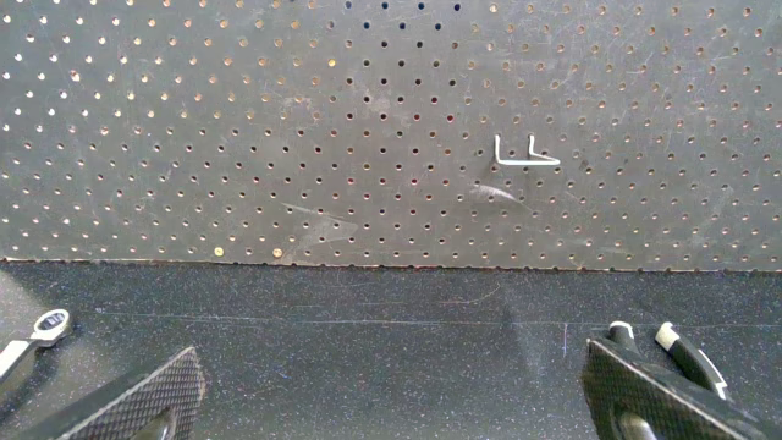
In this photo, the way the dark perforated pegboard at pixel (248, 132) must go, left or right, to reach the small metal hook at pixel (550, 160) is right.
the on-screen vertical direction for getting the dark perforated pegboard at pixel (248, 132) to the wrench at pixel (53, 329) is down
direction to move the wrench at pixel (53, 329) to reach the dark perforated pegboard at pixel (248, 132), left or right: right
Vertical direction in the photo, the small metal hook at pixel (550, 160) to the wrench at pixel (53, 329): down.
